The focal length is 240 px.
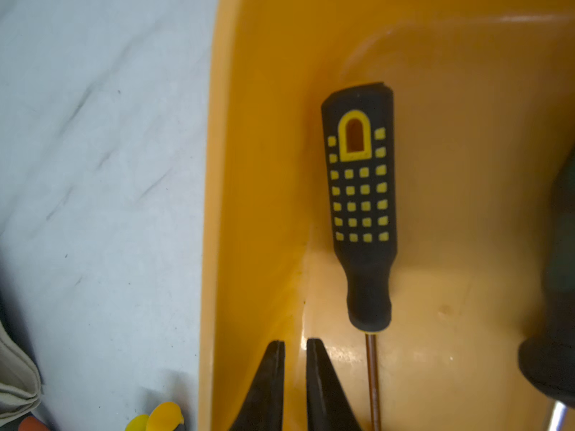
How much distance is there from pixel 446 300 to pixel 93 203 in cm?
22.4

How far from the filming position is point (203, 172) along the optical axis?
14.1 centimetres

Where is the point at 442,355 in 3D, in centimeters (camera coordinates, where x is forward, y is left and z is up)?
(11.0, -7.3, -6.1)

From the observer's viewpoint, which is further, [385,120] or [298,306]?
[298,306]

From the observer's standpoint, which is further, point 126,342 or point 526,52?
point 126,342

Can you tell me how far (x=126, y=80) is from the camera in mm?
147

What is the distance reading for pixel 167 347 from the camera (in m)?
0.18

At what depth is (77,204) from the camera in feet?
0.60

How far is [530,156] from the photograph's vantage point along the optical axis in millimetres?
85

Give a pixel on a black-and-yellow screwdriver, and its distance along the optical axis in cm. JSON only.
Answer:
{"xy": [362, 194], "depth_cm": 8.6}

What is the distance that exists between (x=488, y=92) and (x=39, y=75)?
0.865 feet

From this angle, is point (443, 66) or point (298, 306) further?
point (298, 306)

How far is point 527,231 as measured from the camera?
89 mm

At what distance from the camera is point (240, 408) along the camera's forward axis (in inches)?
2.46

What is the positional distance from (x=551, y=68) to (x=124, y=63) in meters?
0.20

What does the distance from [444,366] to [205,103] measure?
0.563 feet

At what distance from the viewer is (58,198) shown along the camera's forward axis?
18.8 centimetres

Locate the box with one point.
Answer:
[217,187]

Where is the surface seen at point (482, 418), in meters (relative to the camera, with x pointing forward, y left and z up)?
(0.108, -0.091, -0.088)
